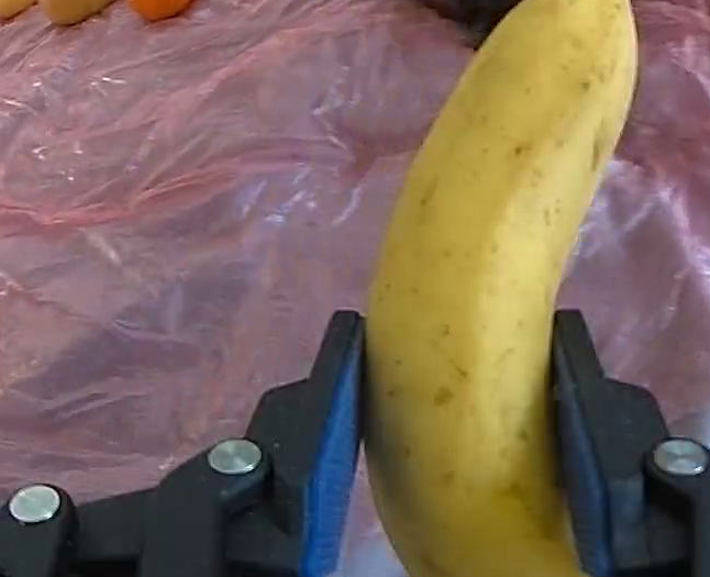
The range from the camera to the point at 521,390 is 9.6 centimeters.
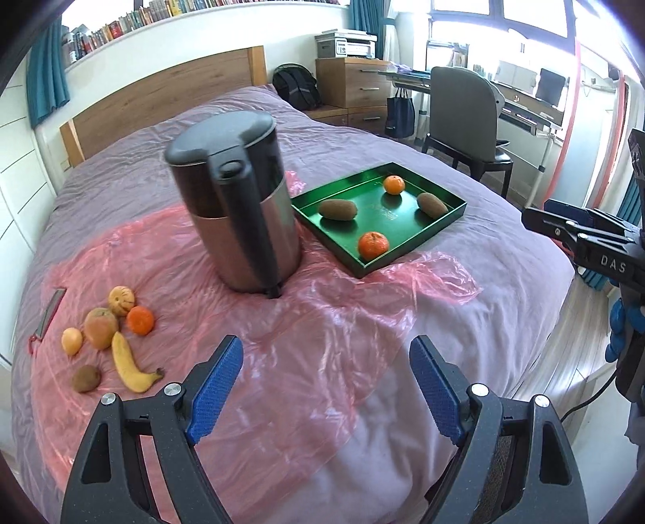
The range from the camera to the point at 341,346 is 28.2 centimeters.
